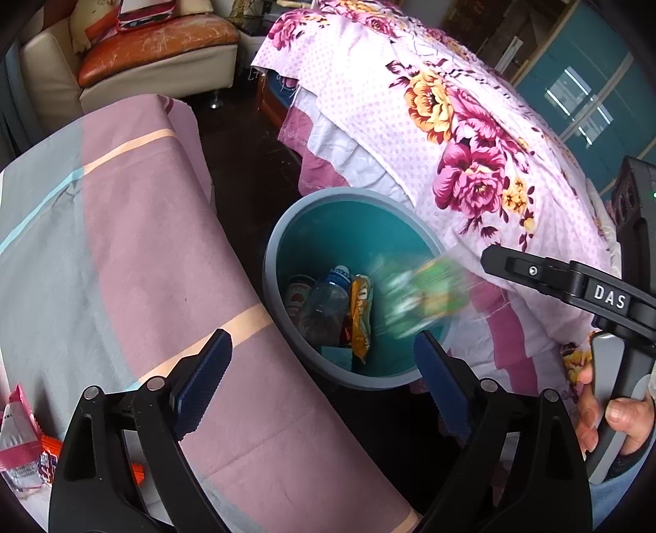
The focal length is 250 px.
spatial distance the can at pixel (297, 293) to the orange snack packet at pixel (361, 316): 0.108 m
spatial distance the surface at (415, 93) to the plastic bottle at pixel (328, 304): 0.334 m
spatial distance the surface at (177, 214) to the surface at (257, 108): 0.802 m
